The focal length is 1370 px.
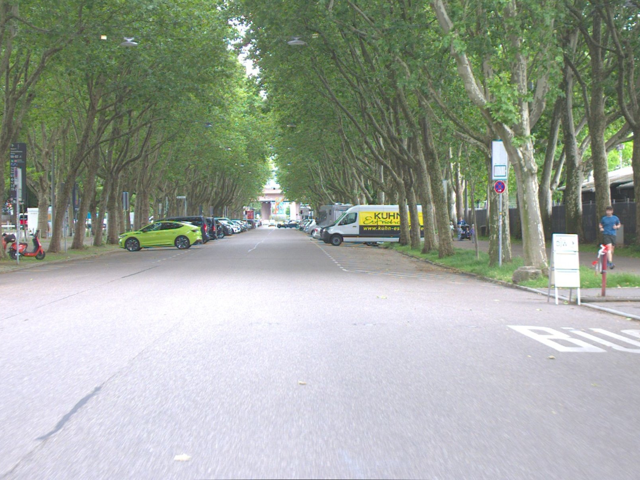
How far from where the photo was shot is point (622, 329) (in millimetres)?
20744

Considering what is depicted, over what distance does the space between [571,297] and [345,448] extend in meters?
20.4

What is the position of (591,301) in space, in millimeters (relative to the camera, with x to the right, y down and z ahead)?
(5235, 1189, 26556)

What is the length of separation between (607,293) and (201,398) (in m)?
19.8

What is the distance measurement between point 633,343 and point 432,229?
56649 millimetres

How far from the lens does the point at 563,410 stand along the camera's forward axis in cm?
1119

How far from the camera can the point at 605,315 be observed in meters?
23.8

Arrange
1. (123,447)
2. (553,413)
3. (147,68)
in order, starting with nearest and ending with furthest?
(123,447) < (553,413) < (147,68)

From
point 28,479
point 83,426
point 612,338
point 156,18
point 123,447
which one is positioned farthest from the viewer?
point 156,18

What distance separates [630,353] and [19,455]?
980cm

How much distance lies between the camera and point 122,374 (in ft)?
43.8

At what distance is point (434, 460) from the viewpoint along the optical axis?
870 centimetres

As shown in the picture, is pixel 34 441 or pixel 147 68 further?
pixel 147 68

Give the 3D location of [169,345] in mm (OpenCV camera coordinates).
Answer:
(-1814, 1268, 16538)

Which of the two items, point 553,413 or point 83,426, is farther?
point 553,413

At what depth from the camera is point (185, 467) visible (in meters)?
8.43

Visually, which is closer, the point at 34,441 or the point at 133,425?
the point at 34,441

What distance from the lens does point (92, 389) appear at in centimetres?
1230

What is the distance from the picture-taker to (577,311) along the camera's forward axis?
82.4ft

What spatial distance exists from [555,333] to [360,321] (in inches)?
115

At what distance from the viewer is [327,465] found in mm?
8541

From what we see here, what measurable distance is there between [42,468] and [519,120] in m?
30.8

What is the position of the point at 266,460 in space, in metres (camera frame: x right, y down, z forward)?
(-0.34, 1.38, 8.63)
